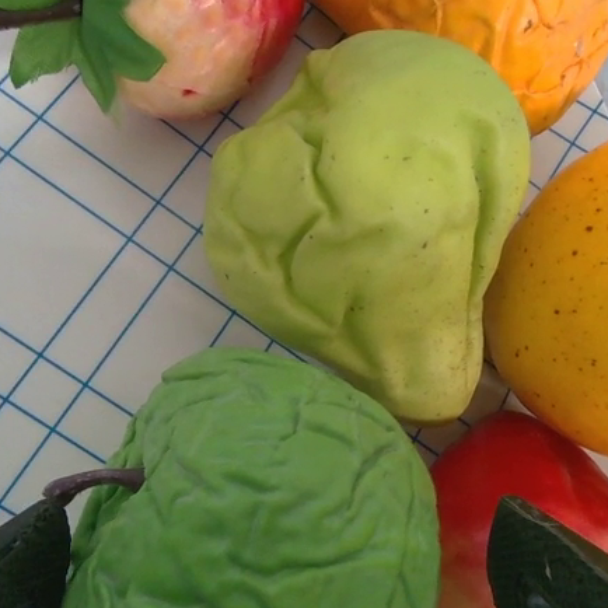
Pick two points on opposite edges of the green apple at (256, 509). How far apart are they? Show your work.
True size ~ 5.6 cm
Edge pixels: (83, 509), (436, 509)
Size in pixels = 436 - 83 = 353 px
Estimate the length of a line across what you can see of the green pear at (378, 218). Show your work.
True size ~ 5.9 cm
Edge pixels: (211, 176), (500, 249)
Size in pixels = sqrt((500 - 211)**2 + (249 - 176)**2) = 298 px
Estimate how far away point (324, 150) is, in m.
0.09
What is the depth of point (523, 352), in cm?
12.5
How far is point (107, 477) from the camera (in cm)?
8.5
